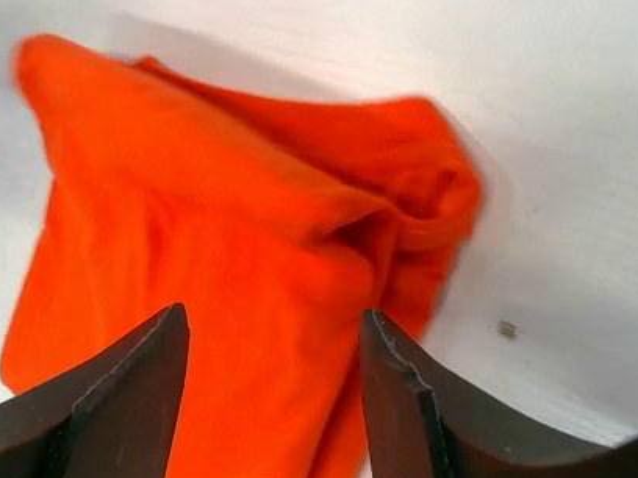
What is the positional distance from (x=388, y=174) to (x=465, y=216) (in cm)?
3.2

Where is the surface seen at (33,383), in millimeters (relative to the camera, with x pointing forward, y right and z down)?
(311, -149, 76)

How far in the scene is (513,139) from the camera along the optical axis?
0.628ft

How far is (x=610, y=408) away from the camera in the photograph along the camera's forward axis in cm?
17.3

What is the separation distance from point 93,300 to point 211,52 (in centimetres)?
12.6

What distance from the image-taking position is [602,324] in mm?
174

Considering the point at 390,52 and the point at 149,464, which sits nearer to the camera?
the point at 149,464

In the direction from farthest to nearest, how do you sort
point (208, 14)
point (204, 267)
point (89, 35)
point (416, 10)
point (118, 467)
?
point (89, 35) > point (208, 14) > point (204, 267) > point (416, 10) > point (118, 467)

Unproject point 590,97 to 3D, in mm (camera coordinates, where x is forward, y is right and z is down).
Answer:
(178, 77, -40)

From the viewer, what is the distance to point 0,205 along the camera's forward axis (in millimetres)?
407

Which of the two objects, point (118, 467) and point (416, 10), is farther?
point (416, 10)

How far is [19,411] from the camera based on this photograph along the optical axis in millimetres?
82

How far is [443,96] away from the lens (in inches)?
8.12

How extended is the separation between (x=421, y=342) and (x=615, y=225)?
2.83 inches

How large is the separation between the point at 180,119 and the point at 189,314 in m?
0.075

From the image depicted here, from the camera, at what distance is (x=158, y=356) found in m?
0.118

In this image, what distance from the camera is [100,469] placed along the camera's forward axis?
84mm

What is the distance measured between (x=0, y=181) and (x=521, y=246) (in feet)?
1.166

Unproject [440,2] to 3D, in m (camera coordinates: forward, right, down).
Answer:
(0.207, 0.040, -0.079)

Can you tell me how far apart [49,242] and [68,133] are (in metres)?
0.066

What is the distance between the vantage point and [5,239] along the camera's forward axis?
1.317 ft

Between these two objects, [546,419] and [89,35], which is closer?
[546,419]

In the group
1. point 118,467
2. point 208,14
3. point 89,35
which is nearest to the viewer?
point 118,467
